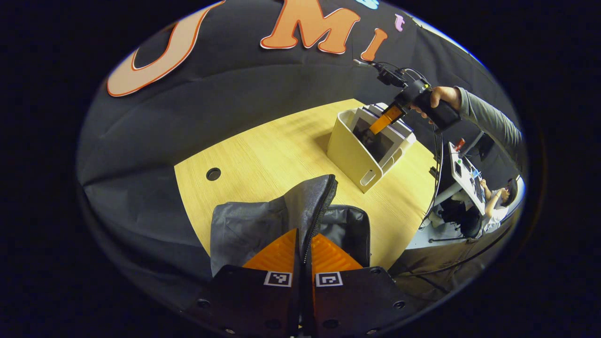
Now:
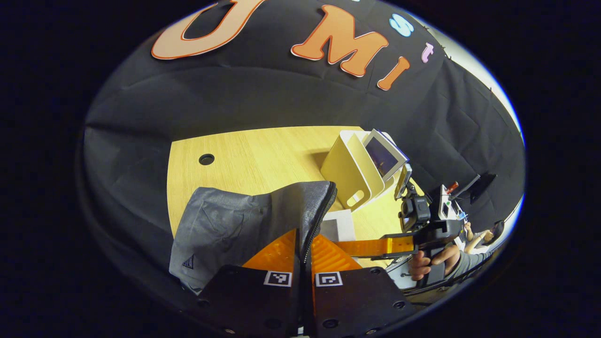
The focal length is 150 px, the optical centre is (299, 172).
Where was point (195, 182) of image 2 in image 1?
[210, 199]
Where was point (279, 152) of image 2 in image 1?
[281, 147]
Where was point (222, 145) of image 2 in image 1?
[224, 154]
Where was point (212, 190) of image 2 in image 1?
[230, 205]
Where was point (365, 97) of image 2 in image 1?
[353, 71]
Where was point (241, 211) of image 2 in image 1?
[262, 219]
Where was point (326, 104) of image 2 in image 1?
[314, 87]
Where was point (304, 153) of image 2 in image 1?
[306, 140]
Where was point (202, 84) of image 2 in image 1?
[180, 104]
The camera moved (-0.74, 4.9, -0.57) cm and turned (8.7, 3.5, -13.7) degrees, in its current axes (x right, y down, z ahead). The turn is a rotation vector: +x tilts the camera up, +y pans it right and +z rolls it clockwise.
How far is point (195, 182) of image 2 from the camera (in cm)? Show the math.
In image 1: (210, 199)
Lens distortion: too large to triangulate
Estimated depth: about 37.9 cm
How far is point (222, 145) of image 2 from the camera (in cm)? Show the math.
In image 1: (224, 154)
Lens distortion: too large to triangulate
Estimated depth: about 51.5 cm
